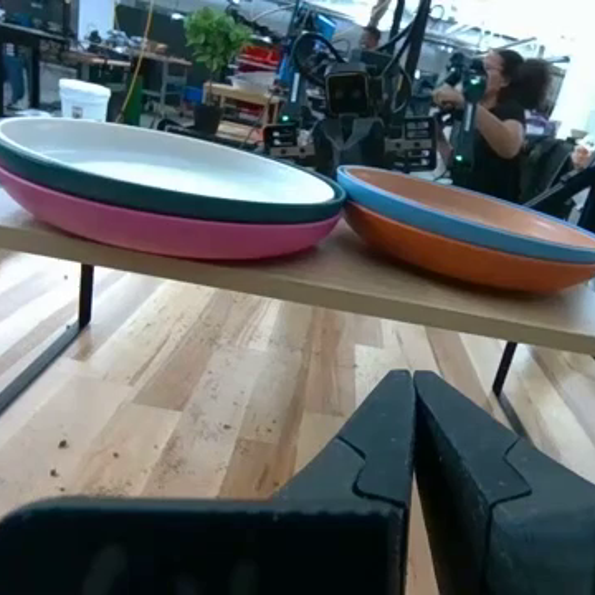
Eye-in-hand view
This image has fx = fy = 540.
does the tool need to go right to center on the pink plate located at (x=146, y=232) no
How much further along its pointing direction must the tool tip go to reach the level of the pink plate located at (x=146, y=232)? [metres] 0.142 m
